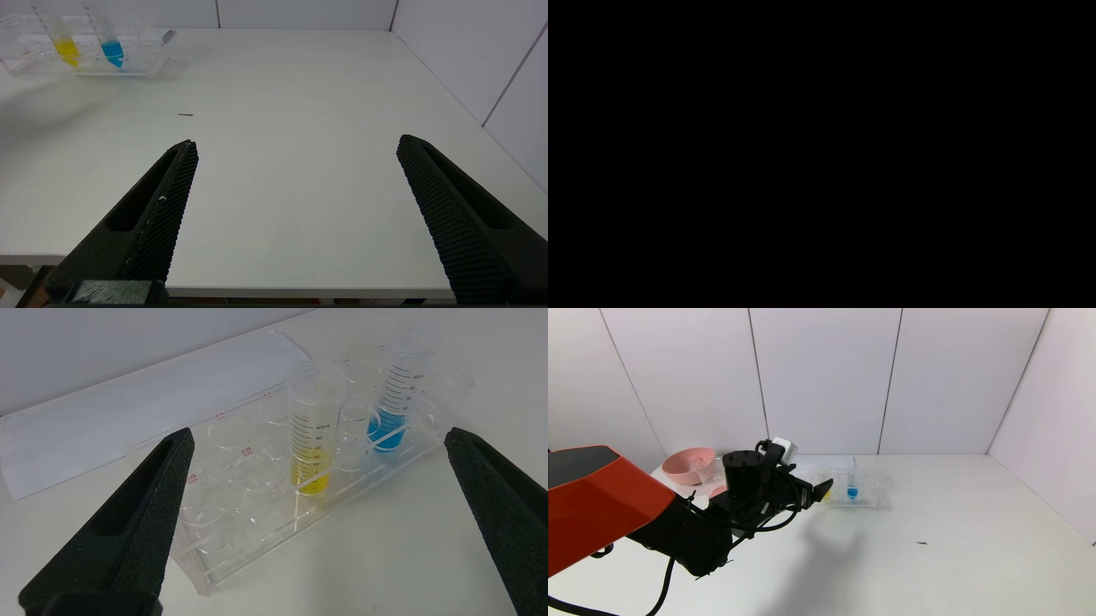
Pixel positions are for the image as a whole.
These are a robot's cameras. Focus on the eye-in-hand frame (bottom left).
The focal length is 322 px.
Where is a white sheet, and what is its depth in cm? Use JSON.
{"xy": [129, 405], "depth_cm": 31.8}
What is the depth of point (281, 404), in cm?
32.5
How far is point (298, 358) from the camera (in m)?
0.371
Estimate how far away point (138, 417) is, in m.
0.308
